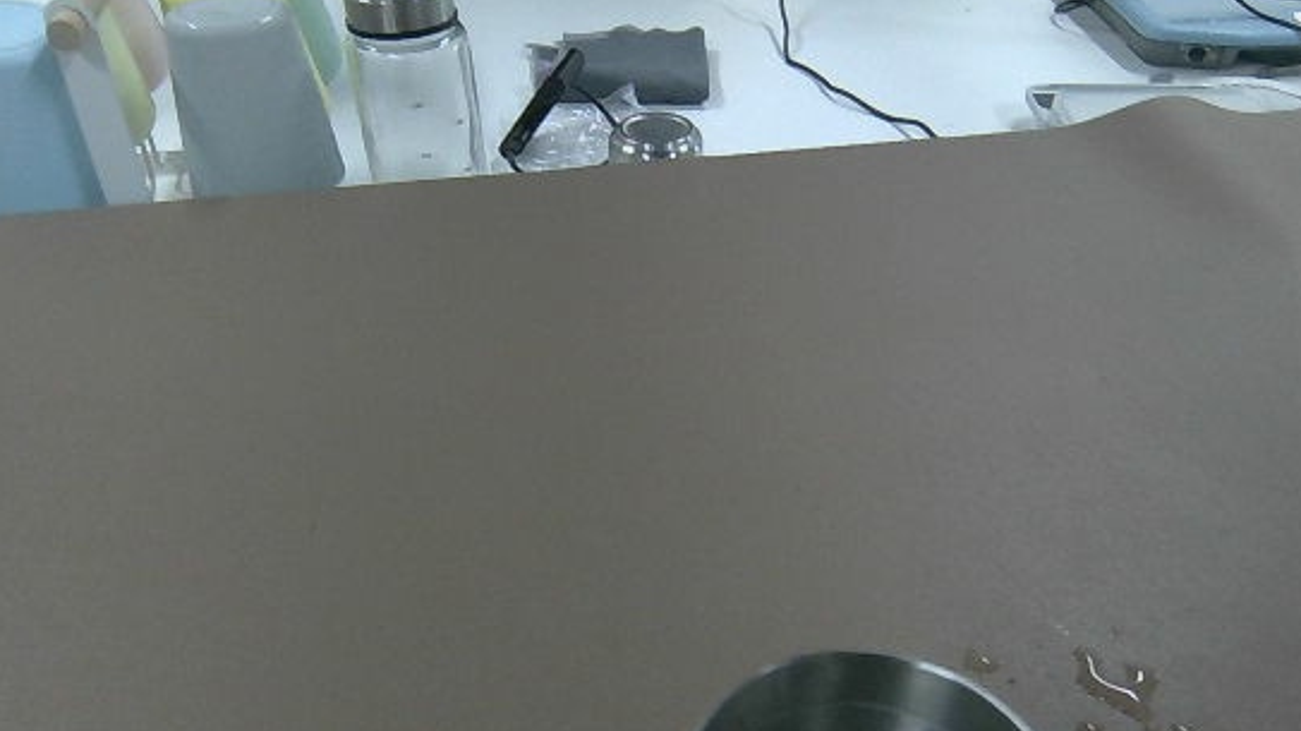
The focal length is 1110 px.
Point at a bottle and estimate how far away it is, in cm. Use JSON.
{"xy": [408, 41], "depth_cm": 51.0}
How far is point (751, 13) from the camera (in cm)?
95.2
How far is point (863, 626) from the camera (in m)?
0.305
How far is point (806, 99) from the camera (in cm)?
82.0
